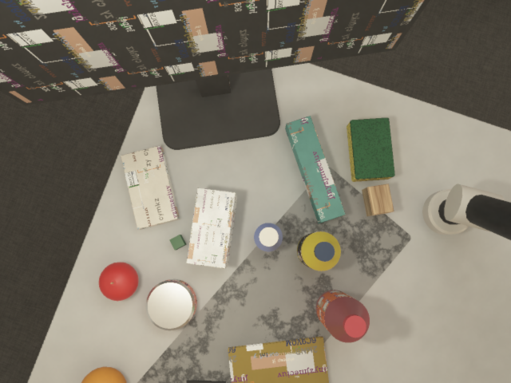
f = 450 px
How far back from the lens is the bottle seen at x=318, y=250 in cm?
About 68.0 cm

What distance is there between the cube seen at x=177, y=242 and the sponge seen at x=370, y=149 in cm?
About 38.0 cm

What depth would a depth sensor at the camera report for the sponge seen at x=370, y=149 in cm?
About 79.6 cm

